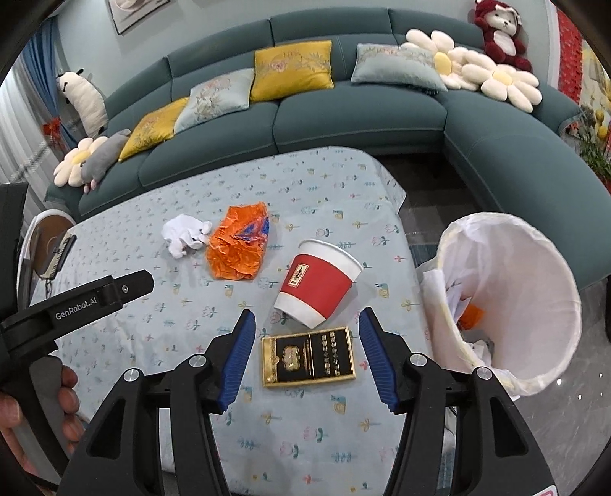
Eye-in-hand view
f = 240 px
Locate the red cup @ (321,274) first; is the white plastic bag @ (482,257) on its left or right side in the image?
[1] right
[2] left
1
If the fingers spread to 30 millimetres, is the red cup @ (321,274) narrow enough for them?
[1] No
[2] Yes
1
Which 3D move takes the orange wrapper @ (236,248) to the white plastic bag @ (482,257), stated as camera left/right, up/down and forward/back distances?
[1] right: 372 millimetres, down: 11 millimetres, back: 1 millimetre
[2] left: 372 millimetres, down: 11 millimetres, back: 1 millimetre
1
